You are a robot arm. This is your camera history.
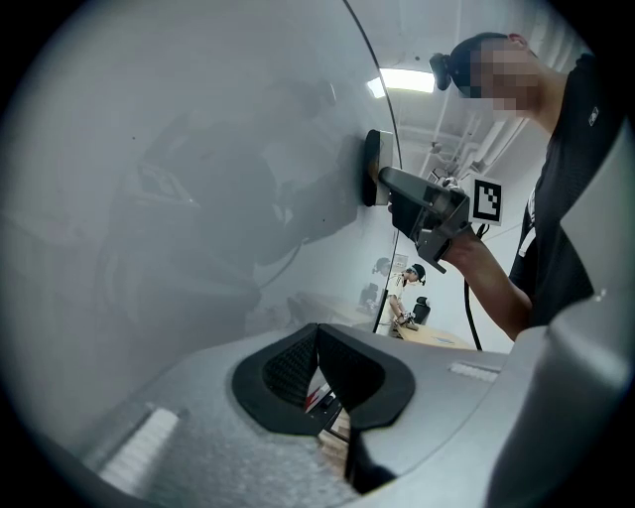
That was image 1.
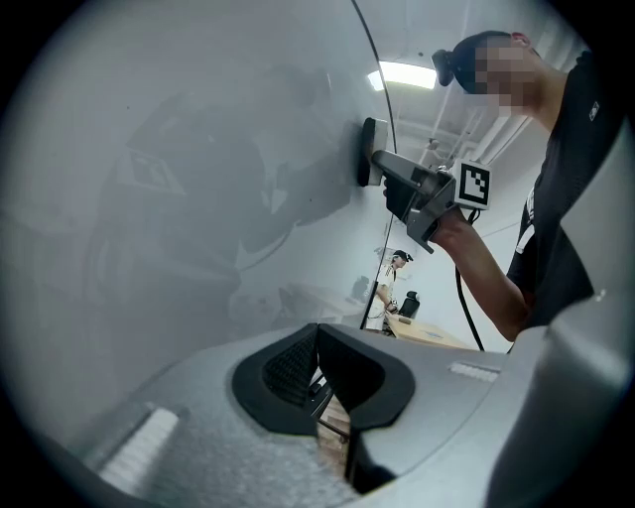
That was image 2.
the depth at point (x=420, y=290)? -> about 132.7 inches
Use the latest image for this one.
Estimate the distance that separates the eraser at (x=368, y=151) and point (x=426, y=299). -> about 153.3 inches
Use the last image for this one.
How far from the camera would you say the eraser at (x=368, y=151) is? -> about 7.9 inches
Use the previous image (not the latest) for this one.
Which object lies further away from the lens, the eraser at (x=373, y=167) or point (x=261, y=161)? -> the eraser at (x=373, y=167)
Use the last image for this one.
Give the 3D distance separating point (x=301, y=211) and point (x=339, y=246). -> about 4.8 inches
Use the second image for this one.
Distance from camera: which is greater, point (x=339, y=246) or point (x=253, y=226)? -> point (x=339, y=246)
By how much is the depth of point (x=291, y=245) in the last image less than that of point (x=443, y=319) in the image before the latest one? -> 85.1 inches
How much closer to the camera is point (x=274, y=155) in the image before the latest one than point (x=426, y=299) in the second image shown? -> 112.9 inches
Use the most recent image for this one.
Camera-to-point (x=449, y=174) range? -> about 6.2 inches
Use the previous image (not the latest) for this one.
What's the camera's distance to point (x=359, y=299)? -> about 13.8 inches
